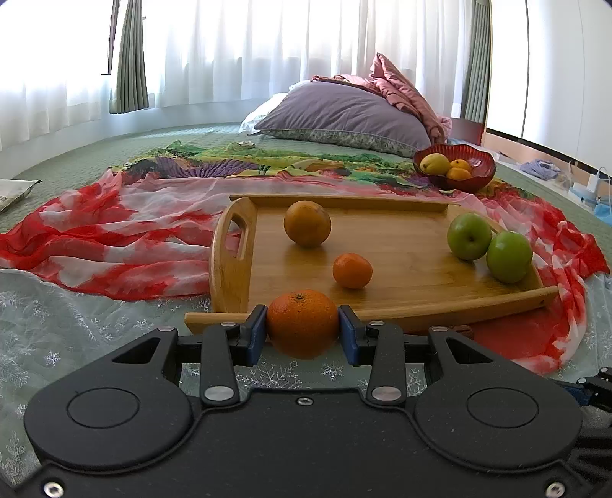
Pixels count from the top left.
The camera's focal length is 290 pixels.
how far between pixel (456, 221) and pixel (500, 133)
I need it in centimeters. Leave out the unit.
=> 157.0
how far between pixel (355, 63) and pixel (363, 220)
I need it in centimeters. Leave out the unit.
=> 146.2
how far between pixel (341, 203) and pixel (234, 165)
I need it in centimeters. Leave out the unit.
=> 30.1
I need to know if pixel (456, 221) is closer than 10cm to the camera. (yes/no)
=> no
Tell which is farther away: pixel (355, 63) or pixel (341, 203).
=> pixel (355, 63)
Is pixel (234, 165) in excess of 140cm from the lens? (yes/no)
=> no
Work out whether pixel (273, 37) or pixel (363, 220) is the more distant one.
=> pixel (273, 37)
